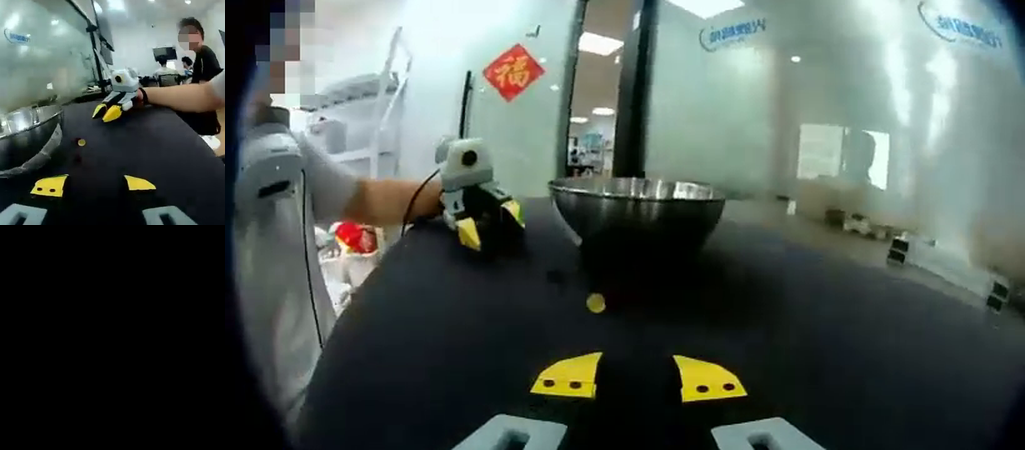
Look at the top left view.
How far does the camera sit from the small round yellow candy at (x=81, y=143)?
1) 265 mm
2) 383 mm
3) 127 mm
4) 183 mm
1
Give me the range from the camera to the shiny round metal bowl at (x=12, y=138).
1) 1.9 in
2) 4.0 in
2
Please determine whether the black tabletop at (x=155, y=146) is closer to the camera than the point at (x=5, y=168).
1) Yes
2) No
2
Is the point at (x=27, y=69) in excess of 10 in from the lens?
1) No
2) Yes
2
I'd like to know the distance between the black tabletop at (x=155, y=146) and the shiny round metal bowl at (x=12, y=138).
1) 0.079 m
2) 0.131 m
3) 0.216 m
3
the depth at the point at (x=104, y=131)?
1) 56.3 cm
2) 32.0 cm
2
